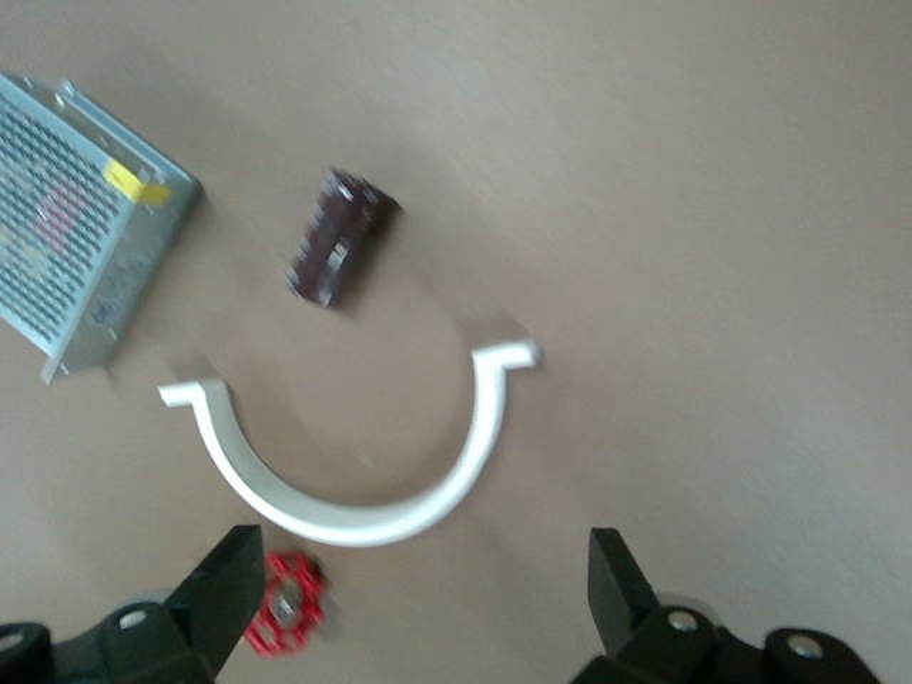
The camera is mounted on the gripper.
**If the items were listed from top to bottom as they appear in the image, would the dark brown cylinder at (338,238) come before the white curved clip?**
Yes.

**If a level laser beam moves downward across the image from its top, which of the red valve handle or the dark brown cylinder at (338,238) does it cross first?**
The dark brown cylinder.

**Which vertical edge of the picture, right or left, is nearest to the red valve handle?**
Left.

